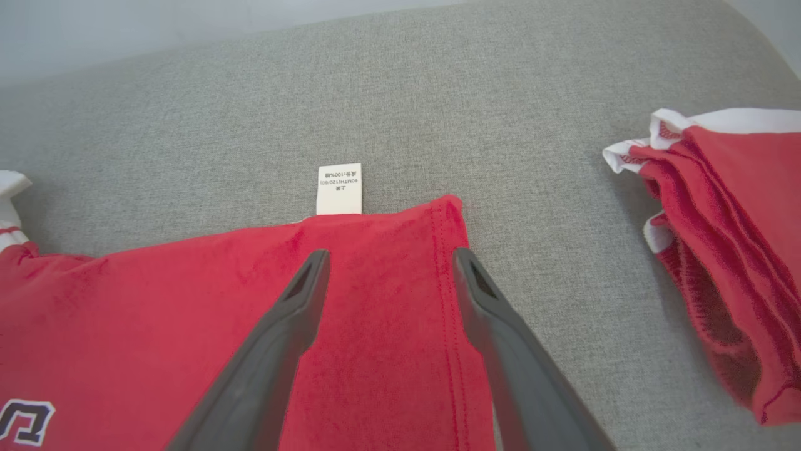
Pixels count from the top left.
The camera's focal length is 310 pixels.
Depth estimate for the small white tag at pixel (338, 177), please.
roughly 182 mm
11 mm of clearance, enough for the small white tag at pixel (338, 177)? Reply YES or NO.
NO
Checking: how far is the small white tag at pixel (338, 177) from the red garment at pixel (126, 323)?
roughly 144 mm
